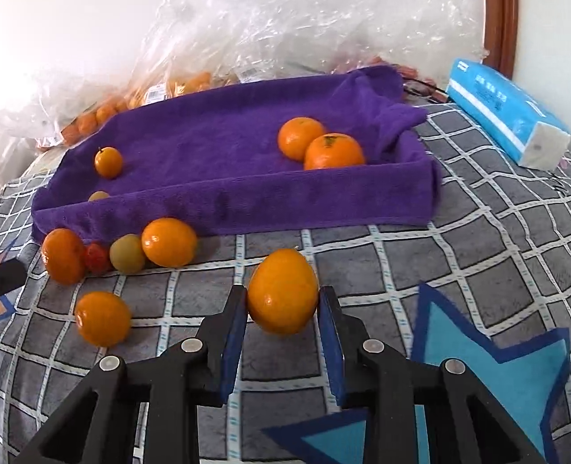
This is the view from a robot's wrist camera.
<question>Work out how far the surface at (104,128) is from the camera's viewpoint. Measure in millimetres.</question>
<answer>277</answer>
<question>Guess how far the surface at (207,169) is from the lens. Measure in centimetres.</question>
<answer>22.9</answer>
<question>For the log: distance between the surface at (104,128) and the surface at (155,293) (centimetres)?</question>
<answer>25.8</answer>
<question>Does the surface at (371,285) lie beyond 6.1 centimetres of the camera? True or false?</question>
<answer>True.</answer>
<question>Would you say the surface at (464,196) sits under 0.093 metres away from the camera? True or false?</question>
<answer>False.</answer>
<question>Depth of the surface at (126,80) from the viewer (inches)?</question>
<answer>16.3</answer>
